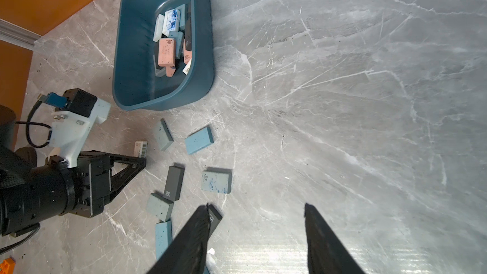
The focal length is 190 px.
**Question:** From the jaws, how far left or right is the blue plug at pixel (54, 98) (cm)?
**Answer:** 25.3 cm left.

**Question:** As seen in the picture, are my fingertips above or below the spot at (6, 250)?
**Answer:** Above.

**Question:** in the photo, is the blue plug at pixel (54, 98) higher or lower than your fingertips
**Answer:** Higher.

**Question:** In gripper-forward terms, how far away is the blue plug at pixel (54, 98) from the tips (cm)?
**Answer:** 14.9 cm.

